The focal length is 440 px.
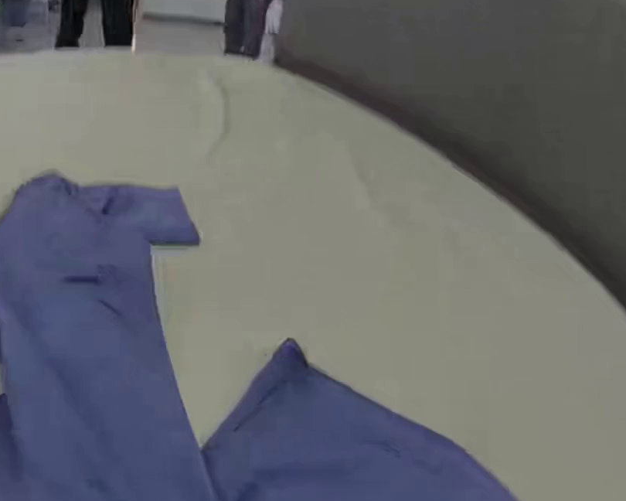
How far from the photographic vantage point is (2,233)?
0.825 feet

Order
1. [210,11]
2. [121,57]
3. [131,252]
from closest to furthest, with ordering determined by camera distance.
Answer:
1. [131,252]
2. [121,57]
3. [210,11]

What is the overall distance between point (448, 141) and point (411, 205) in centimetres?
43.3

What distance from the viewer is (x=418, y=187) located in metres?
0.645

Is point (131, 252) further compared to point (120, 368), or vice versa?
point (131, 252)

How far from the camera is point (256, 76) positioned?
98.1 cm

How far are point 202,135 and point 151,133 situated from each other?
0.202 feet

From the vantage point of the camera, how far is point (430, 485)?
0.216m

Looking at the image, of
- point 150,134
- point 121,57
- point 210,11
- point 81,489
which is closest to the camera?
point 81,489

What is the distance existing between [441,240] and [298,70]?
85.2cm

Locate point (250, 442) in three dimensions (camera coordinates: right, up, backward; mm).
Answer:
(-27, -90, -195)

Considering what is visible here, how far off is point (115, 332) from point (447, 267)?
349mm

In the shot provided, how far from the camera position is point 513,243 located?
25.19 inches

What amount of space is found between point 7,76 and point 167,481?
2.500 ft

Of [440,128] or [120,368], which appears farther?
[440,128]

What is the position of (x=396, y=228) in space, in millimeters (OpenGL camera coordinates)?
(89, 26, -481)

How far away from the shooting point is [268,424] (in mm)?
207

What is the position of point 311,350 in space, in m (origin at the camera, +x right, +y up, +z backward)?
(0.000, -0.060, -0.269)

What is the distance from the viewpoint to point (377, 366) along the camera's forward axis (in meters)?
0.281

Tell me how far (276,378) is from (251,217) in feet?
0.601

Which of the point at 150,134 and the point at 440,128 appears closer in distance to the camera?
the point at 150,134

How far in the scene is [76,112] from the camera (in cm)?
50.1

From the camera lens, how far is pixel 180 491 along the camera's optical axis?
15.7 cm
